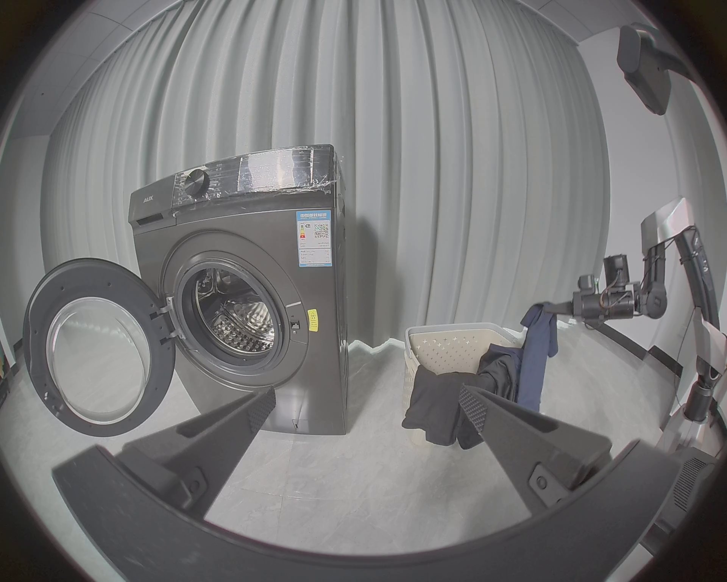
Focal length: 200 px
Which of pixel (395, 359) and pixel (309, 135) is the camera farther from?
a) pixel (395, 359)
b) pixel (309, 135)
a
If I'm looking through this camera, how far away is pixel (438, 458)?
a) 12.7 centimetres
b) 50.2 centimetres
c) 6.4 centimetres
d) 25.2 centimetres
b
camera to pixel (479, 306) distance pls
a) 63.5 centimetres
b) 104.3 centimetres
b
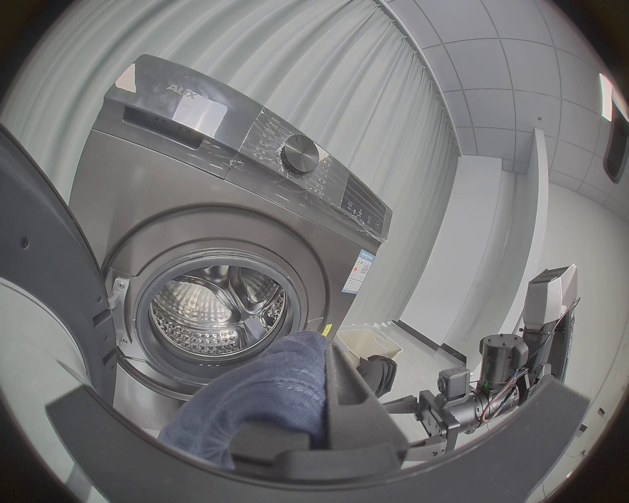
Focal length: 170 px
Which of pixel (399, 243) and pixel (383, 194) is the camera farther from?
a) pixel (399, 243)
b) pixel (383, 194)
a
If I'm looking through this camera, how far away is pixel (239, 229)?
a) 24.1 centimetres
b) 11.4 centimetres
a
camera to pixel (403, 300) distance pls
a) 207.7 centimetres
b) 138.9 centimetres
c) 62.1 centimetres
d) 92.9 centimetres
a
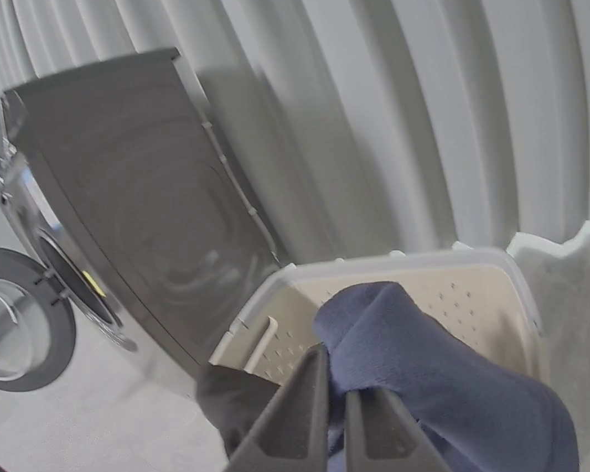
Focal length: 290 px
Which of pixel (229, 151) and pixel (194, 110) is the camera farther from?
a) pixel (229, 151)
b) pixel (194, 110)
a
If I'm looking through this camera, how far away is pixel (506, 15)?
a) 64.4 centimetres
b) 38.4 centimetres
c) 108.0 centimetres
b
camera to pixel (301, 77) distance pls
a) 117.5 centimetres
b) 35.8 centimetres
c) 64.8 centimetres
c
